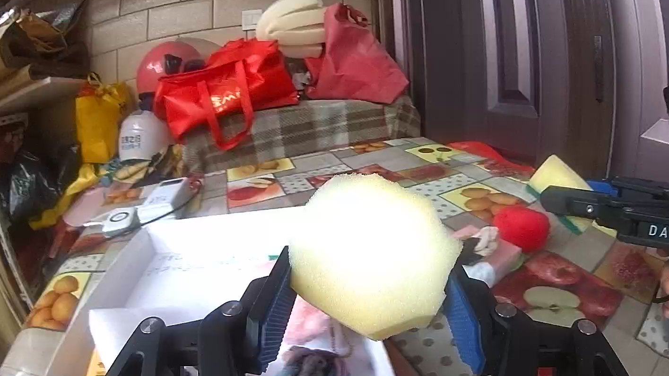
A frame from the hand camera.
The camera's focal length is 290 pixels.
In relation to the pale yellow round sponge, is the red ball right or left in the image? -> right
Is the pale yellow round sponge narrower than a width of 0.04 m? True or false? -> false
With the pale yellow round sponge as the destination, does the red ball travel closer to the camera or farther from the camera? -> closer
